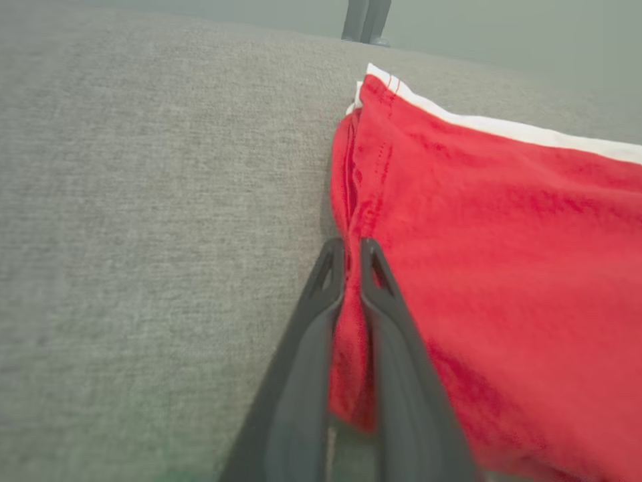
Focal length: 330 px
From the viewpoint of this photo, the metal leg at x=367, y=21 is 0.484 meters away.
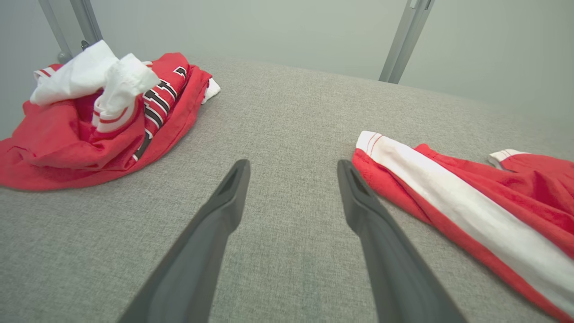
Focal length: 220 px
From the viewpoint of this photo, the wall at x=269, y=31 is 0.649 meters away.
